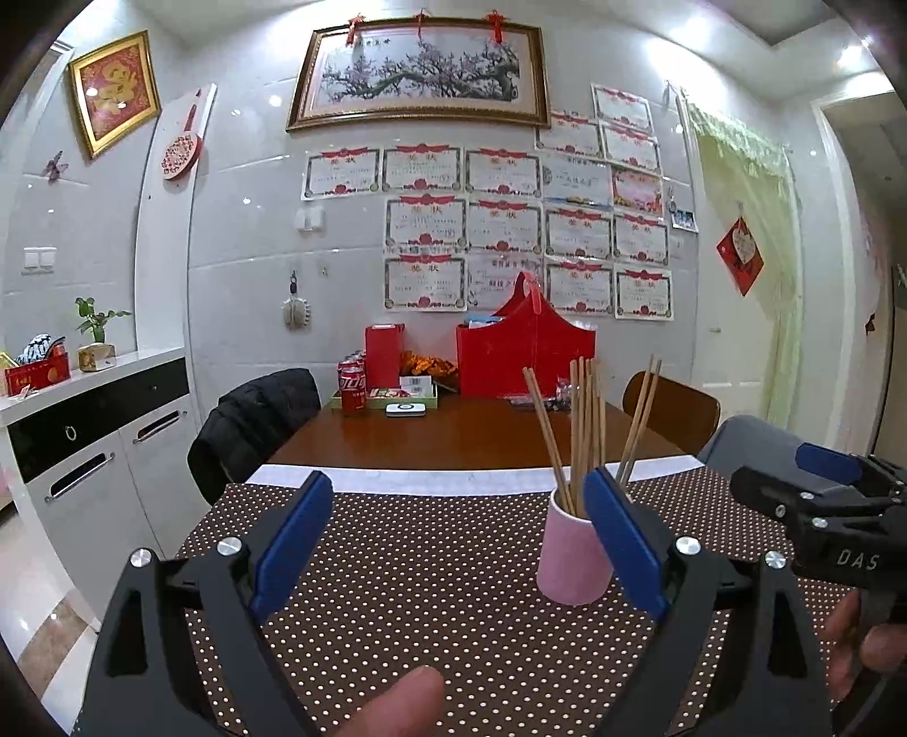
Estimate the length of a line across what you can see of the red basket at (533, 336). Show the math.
True size: about 35.2 cm
Edge pixels: (469, 396), (556, 312)
Size in pixels = sqrt((556 - 469)^2 + (396 - 312)^2) = 121 px
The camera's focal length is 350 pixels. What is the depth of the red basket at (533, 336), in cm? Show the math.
Distance from the camera = focal length * true size / size in pixels = 350 * 35.2 / 121 = 101.8 cm
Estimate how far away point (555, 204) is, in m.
1.092
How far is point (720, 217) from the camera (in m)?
1.180
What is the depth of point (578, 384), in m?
0.366
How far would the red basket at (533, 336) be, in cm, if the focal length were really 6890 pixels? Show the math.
Distance from the camera = focal length * true size / size in pixels = 6890 * 35.2 / 121 = 2004.4 cm
